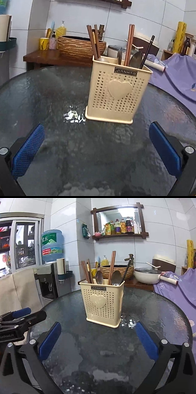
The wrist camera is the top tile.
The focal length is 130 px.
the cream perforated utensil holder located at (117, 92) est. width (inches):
5
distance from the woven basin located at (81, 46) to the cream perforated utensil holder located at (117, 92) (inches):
24
